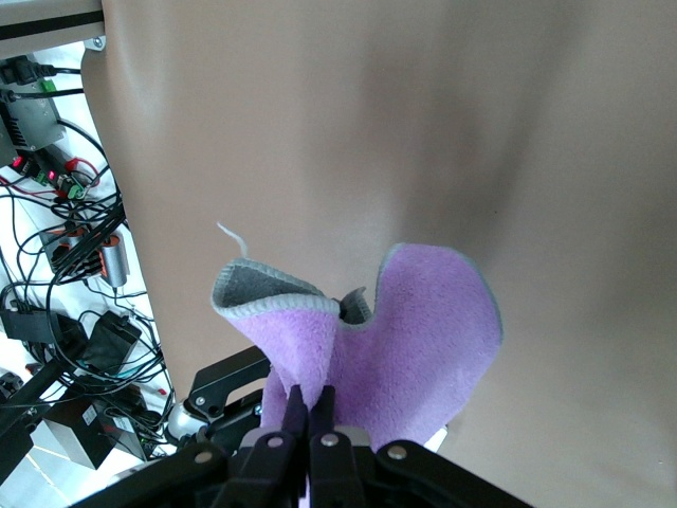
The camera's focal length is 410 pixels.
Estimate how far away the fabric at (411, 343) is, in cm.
17.1
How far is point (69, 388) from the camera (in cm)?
95.6
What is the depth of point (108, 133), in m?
0.498
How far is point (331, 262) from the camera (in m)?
0.506
